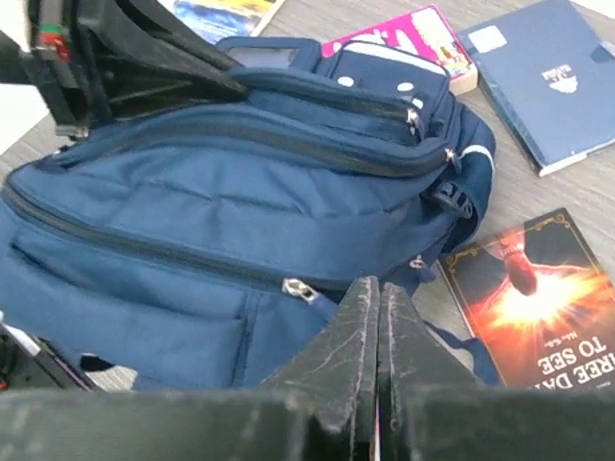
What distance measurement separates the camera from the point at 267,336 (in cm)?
32.1

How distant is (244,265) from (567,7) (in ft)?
1.877

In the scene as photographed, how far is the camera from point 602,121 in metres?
0.587

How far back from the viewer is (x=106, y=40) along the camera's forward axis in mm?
274

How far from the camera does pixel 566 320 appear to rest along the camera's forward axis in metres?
0.518

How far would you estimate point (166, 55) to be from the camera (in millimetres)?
314

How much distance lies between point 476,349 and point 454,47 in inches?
14.78

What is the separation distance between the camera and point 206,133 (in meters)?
0.338

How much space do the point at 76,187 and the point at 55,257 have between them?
0.041m

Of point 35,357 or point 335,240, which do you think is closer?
point 335,240

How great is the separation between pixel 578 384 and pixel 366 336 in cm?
47.1

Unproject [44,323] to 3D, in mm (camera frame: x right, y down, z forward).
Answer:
(-140, 50, 333)

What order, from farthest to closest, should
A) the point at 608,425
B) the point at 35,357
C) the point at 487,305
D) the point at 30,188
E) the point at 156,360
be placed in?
1. the point at 35,357
2. the point at 487,305
3. the point at 30,188
4. the point at 156,360
5. the point at 608,425

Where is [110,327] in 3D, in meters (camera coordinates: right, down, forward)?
(-0.102, 0.051, 0.320)

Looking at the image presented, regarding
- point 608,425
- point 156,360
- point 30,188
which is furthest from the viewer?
point 30,188

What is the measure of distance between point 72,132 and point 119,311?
0.332 ft

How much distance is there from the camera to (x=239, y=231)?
32.4 cm

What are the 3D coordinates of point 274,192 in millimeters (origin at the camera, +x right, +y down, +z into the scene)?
(-17, -21, 325)

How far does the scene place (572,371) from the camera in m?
0.500

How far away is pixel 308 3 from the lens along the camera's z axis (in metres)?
0.788

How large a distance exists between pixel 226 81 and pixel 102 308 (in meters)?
0.145

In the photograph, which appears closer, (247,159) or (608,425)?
(608,425)

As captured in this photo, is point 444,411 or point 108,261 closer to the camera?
point 444,411
